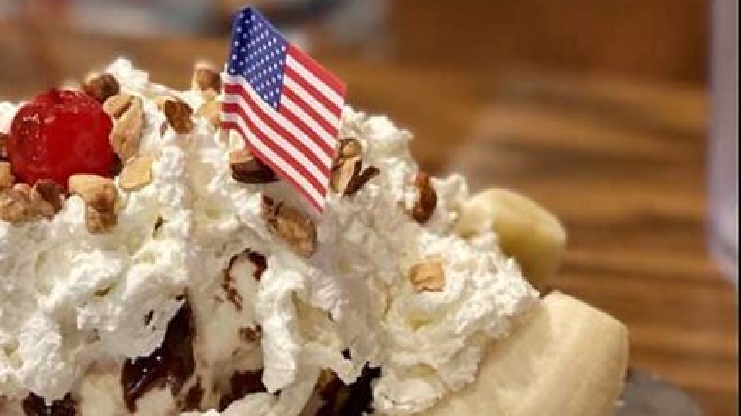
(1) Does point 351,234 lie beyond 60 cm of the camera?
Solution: no
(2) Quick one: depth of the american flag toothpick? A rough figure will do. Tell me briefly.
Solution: About 44 cm.
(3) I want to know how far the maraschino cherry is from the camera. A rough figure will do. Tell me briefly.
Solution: Somewhere near 44 cm.
